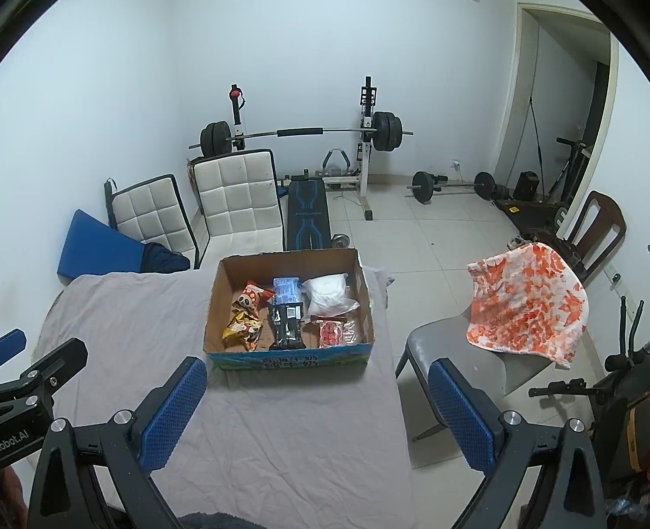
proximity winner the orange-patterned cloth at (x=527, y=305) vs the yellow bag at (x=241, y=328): the yellow bag
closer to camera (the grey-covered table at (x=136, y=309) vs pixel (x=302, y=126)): the grey-covered table at (x=136, y=309)
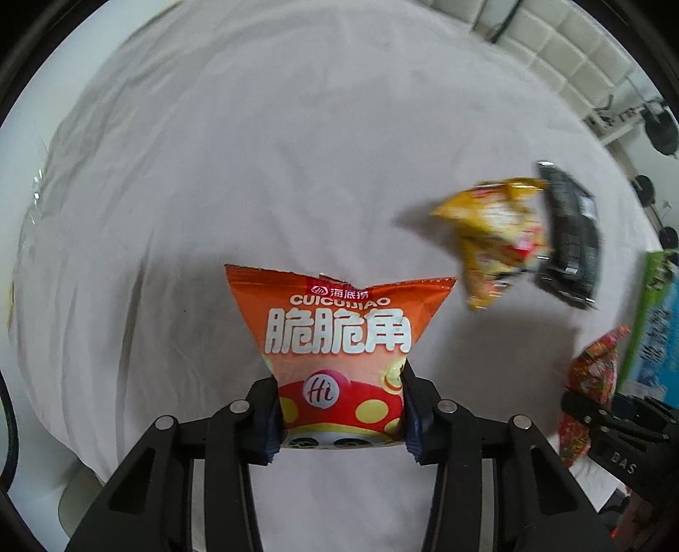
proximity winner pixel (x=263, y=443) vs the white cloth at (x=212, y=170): pixel (x=263, y=443)
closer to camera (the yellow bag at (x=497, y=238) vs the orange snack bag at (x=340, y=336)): the orange snack bag
